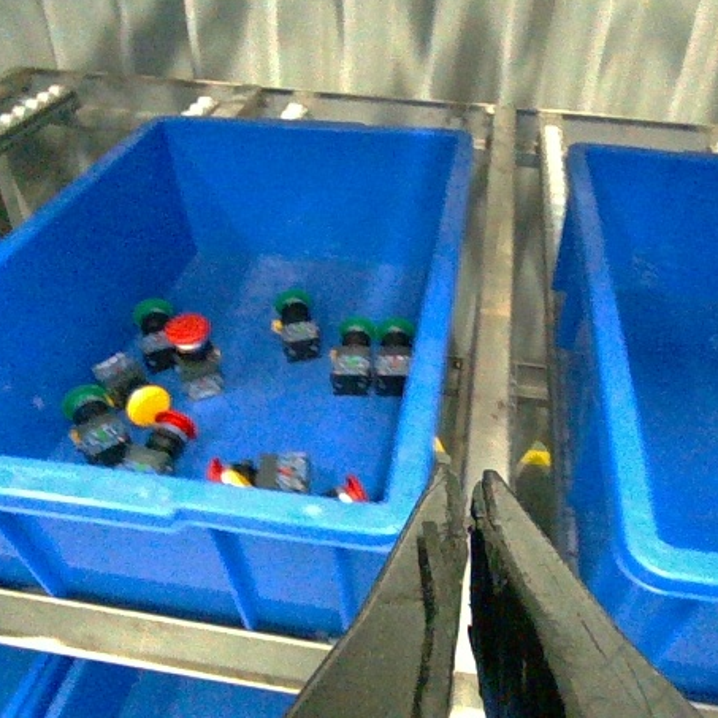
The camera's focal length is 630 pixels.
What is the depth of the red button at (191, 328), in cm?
60.2
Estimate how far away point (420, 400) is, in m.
0.37
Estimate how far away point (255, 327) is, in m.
0.68
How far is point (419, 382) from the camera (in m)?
0.38
